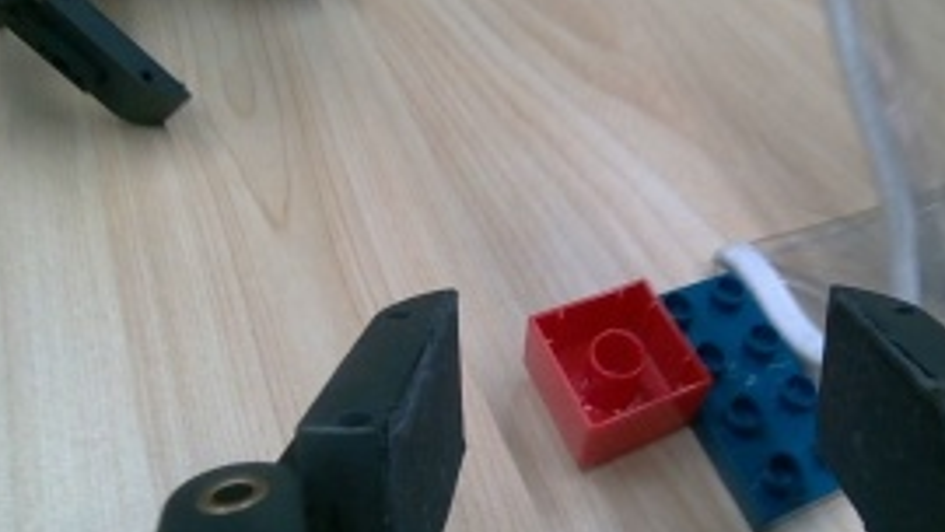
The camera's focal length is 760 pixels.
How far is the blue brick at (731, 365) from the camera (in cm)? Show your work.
Real span ≈ 6.1 cm
Endpoints: (687, 286), (808, 503)
Span in the image = √((808 − 687)² + (503 − 286)²) = 248 px
Distance from the camera = focal length × real span ÷ span in the image = 760 × 6.1 ÷ 248 = 18.7 cm
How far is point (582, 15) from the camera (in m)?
0.291
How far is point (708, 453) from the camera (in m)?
0.183
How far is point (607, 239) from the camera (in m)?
0.223
